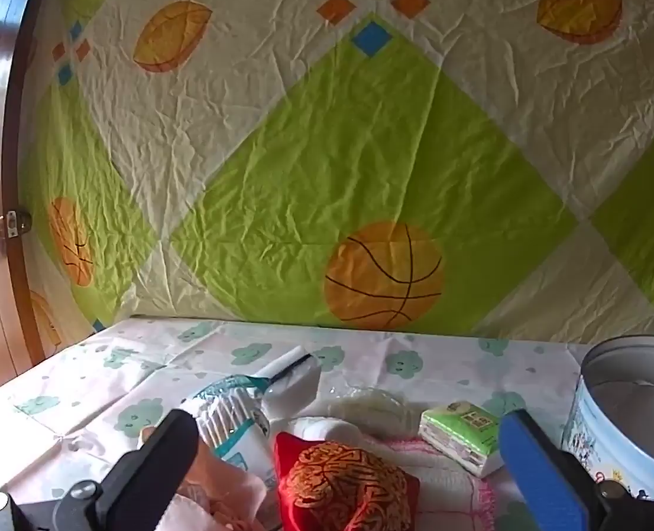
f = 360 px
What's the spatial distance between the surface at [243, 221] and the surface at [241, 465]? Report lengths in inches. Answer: About 12.9 inches.
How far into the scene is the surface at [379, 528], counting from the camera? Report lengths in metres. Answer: About 0.114 metres.
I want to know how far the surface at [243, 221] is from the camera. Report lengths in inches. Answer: About 18.0 inches.
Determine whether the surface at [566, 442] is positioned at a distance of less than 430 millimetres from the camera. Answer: Yes.
